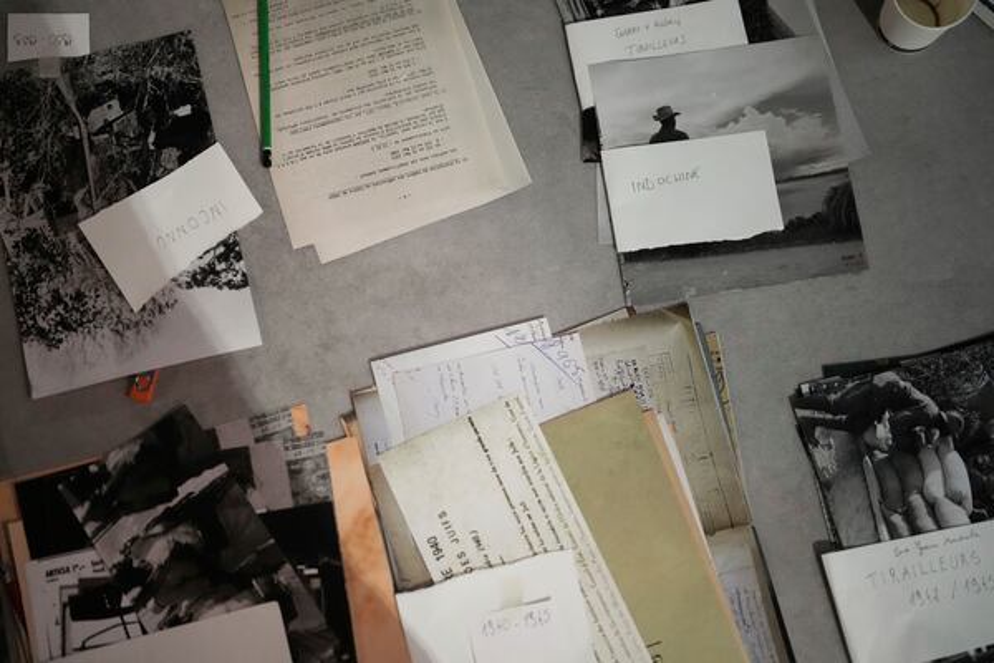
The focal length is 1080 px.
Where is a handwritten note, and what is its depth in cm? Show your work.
Location: (496, 380)
Edges: (398, 400), (585, 368)
Size in the image = sqrt((585 - 398)^2 + (400 - 368)^2) = 190 px
Real size: about 15.8 cm
Distance from the camera = focal length * real size / size in the image = 1080 * 15.8 / 190 = 89.8 cm
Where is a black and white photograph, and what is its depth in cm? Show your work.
Location: (729, 103)
Edges: (593, 90), (835, 113)
Size in the image = sqrt((835 - 593)^2 + (113 - 90)^2) = 243 px
Real size: about 21.1 cm
Distance from the camera = focal length * real size / size in the image = 1080 * 21.1 / 243 = 93.8 cm
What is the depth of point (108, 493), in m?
0.880
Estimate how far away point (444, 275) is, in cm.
92.6
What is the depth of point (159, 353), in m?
0.904
